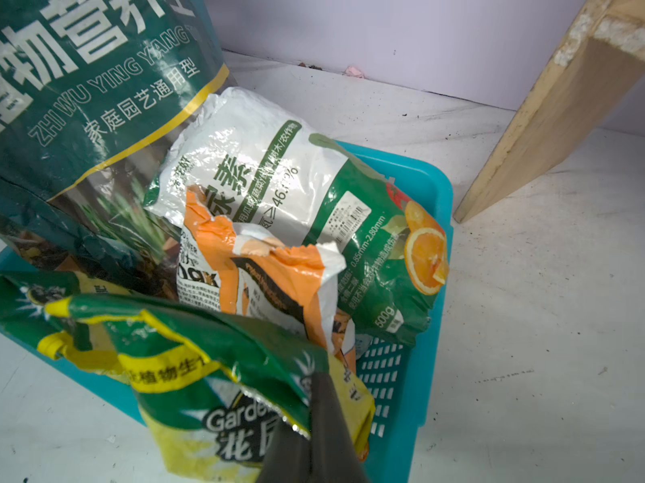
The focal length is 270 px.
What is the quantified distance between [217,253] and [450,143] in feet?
1.357

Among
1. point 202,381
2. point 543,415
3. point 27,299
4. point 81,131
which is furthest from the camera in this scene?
point 543,415

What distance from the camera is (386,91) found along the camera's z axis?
499 mm

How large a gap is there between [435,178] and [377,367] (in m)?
0.164

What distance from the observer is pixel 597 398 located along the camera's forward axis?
26.3 centimetres

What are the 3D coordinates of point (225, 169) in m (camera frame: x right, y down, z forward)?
(-0.068, -0.047, 0.184)

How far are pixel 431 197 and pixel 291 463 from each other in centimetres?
23.7

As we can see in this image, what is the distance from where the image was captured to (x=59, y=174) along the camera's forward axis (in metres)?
0.178

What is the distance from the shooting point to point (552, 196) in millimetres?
376

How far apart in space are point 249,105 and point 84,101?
0.104 m

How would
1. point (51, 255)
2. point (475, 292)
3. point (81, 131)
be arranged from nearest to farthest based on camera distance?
point (81, 131) → point (51, 255) → point (475, 292)

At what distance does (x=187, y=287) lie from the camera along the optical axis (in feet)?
0.553

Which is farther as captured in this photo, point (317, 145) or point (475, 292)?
point (475, 292)

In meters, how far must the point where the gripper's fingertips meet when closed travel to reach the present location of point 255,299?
0.048

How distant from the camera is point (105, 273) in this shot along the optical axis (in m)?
0.208

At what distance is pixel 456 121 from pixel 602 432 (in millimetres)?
396

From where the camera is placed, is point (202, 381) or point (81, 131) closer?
point (202, 381)

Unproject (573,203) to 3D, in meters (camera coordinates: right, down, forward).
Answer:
(0.326, -0.047, 0.371)

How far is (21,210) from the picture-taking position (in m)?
0.166

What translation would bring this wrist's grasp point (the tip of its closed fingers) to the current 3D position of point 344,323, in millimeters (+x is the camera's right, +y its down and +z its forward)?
(18, 0, 77)

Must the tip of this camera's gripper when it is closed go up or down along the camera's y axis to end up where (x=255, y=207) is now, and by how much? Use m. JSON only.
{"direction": "up", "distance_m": 0.071}

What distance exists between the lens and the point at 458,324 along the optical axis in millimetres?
296

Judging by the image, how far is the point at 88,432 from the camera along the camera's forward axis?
0.247 meters

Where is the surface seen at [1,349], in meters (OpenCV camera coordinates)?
(-0.357, 0.113, 0.284)

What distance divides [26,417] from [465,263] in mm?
485

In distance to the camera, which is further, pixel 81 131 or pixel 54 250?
pixel 54 250

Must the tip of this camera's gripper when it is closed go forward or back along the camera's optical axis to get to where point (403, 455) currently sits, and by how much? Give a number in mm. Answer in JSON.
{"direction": "forward", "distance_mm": 61}
